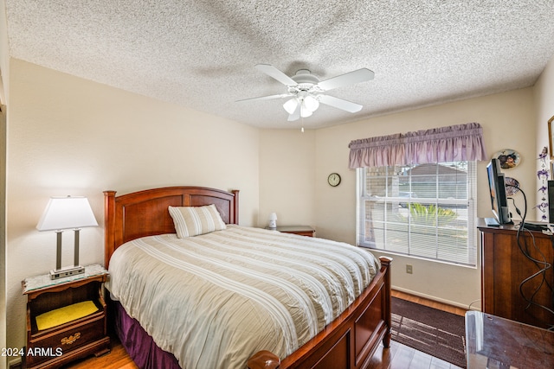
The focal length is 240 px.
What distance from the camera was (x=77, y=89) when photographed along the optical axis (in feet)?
7.66

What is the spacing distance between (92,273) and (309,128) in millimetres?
3632

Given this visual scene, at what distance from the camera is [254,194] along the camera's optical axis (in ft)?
13.9

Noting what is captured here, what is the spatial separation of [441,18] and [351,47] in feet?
1.87

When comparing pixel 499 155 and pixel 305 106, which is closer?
pixel 305 106

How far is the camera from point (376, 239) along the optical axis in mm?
3668

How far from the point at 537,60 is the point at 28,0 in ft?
12.2

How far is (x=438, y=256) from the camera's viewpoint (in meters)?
3.12

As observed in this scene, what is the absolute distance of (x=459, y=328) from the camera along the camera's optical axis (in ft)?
7.98

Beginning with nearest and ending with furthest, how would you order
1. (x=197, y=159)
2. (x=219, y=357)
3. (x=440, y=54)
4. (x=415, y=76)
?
(x=219, y=357), (x=440, y=54), (x=415, y=76), (x=197, y=159)

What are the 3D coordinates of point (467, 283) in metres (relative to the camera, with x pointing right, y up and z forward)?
(2.30, -1.19, 2.87)

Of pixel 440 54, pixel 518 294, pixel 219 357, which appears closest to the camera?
pixel 219 357

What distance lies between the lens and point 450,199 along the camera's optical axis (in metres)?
3.07

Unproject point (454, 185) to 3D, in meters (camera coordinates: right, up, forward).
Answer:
(2.28, -0.01, 3.04)

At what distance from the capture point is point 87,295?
2295 millimetres

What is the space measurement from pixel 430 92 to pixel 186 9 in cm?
264

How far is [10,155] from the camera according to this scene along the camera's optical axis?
6.44ft

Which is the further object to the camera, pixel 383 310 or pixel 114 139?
pixel 114 139

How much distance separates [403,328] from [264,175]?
292cm

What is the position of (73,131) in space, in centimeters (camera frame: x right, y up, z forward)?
(-196, 51, 229)

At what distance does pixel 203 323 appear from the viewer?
116 cm

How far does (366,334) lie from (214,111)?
10.3 feet
